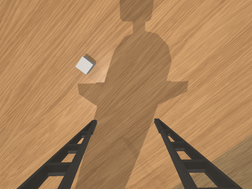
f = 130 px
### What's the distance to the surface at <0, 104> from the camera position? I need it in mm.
Depth: 203 millimeters.

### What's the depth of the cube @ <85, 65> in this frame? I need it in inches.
6.8 inches from the camera.

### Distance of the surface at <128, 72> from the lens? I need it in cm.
Maybe 19.3 centimeters.

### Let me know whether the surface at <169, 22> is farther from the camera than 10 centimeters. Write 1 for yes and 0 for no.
1

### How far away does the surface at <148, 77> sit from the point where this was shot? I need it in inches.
The camera is 7.7 inches from the surface at <148, 77>.

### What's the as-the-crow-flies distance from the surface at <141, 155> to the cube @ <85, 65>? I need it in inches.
It comes to 7.3 inches.

